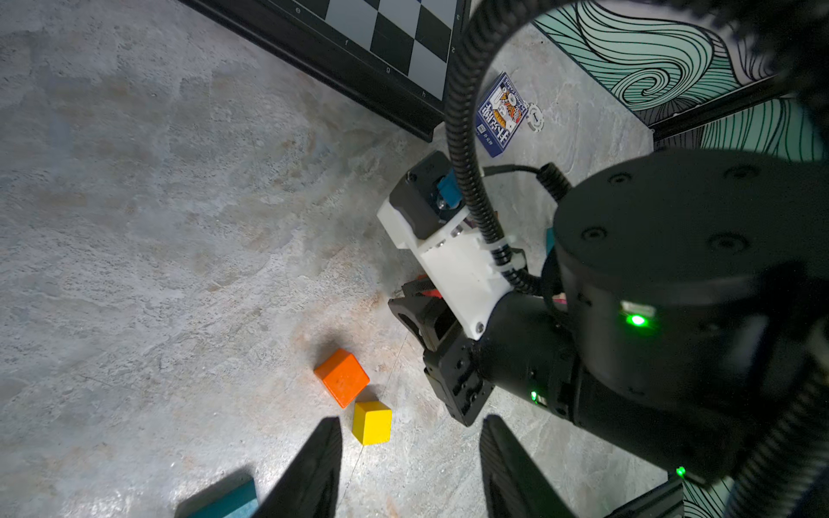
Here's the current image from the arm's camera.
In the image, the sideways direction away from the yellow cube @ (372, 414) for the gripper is right.
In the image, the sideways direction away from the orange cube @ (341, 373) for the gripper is right.
